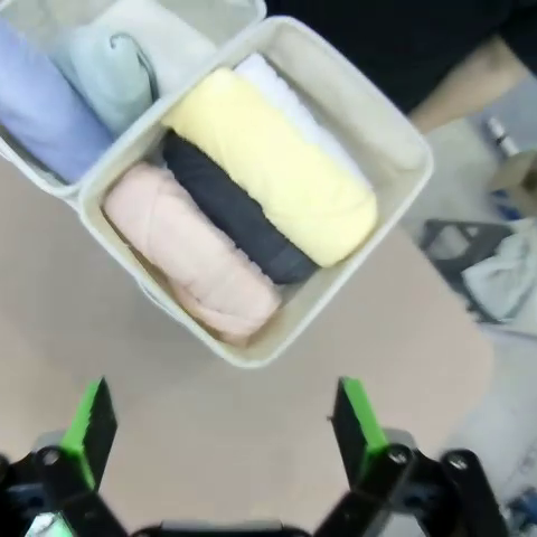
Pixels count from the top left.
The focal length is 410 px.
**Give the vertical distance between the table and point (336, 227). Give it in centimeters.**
13.4

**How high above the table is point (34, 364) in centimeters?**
0.0

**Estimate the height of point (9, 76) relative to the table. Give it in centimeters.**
14.0

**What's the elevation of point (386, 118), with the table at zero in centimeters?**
12.8

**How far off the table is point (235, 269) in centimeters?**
7.7

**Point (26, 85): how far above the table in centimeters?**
12.7

